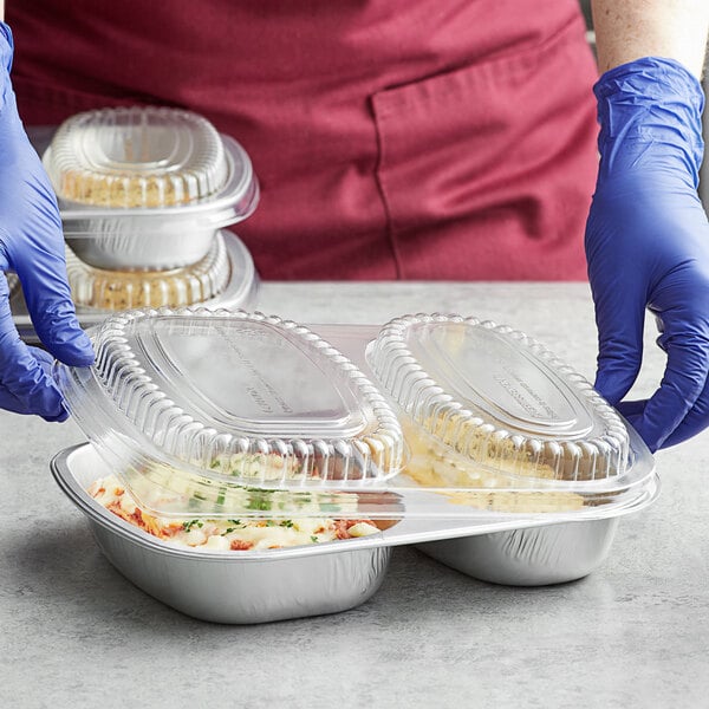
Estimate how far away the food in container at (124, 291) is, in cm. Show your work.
Endpoints: (10, 305), (254, 261)
Real span ≈ 14.0 cm
Apparent span = √((254 - 10)² + (305 - 261)²) = 248 px
Focal length ≈ 2600 px
Depth = focal length · real span / apparent span = 2600 · 14.0 / 248 = 146.8 cm
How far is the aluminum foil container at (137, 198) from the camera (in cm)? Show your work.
Endpoints: (54, 189), (259, 189)
Real span ≈ 11.6 cm
Apparent span = 259 - 54 = 205 px
Depth = focal length · real span / apparent span = 2600 · 11.6 / 205 = 147.1 cm
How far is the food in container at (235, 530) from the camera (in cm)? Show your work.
Endpoints: (92, 486), (375, 534)
Real span ≈ 12.9 cm
Apparent span = √((375 - 92)² + (534 - 486)²) = 287 px
Depth = focal length · real span / apparent span = 2600 · 12.9 / 287 = 116.9 cm
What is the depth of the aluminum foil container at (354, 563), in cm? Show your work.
Endpoints: (49, 471), (652, 502)
Real span ≈ 27.0 cm
Apparent span = √((652 - 49)² + (502 - 471)²) = 604 px
Depth = focal length · real span / apparent span = 2600 · 27.0 / 604 = 116.2 cm
